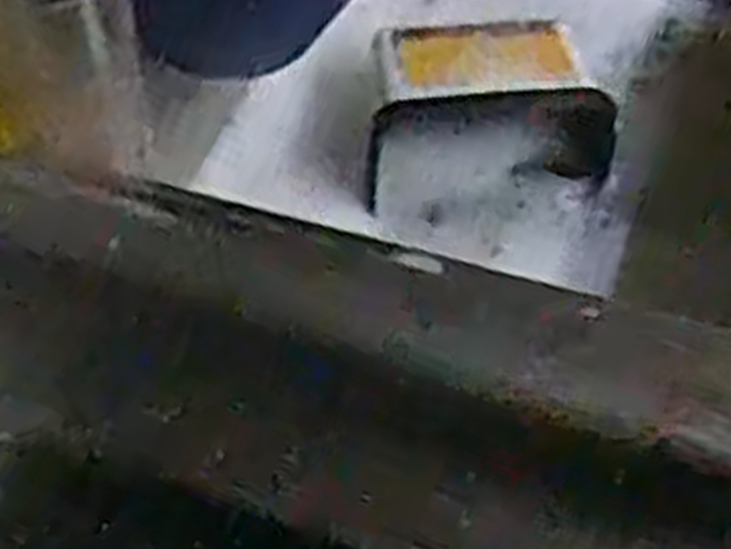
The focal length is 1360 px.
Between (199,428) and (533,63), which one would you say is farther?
(533,63)

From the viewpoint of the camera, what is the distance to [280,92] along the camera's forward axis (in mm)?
1022

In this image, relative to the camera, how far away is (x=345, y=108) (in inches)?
40.76

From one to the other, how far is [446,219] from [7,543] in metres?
0.496

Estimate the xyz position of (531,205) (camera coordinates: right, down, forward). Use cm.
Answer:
(12.9, -5.4, 105.5)

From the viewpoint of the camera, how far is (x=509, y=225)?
3.462ft

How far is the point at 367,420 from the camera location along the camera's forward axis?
632mm

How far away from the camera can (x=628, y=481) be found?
569mm

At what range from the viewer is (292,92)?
40.25 inches

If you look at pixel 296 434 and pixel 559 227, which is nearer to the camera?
pixel 296 434

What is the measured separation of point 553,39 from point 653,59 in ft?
0.378

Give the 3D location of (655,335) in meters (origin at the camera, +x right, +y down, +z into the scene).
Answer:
(0.141, 0.030, 0.656)

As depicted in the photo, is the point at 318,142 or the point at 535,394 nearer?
the point at 535,394

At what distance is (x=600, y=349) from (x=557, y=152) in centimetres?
43.5

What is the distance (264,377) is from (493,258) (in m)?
0.444

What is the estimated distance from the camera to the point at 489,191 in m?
1.051

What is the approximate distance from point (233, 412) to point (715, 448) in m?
0.227

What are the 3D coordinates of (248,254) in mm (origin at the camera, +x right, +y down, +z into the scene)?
(-58, -10, 673)

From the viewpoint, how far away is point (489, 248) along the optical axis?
106.4cm

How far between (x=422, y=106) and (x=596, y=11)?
0.893 feet

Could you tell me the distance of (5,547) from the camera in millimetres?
658
